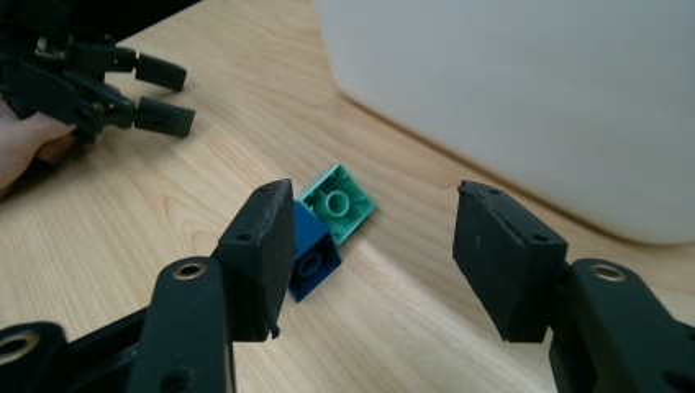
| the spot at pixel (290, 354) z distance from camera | 16.1 centimeters |
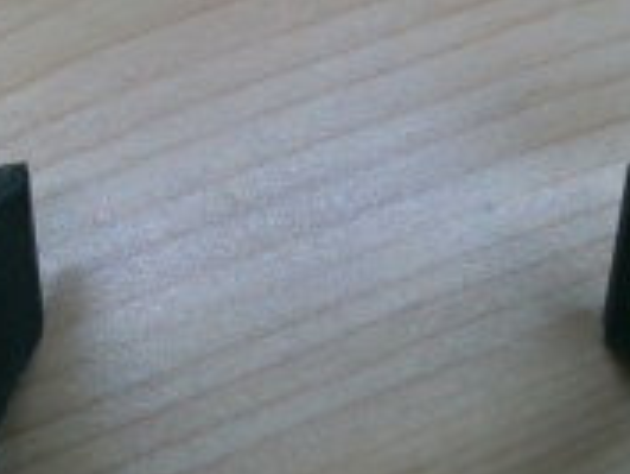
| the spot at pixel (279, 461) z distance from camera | 10.1 centimeters |
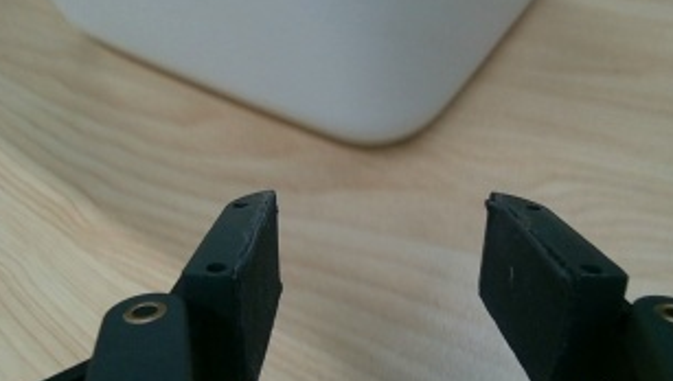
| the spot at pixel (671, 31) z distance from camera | 21.4 centimeters |
